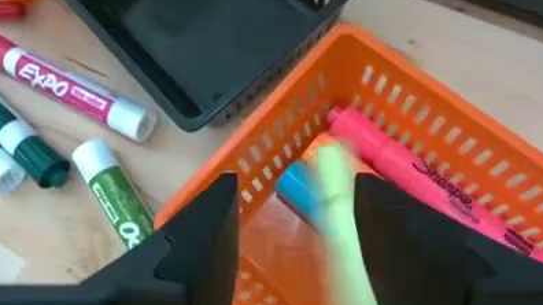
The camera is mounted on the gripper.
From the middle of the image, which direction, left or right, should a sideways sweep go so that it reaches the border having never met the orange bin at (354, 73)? left
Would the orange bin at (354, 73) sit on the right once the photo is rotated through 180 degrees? no
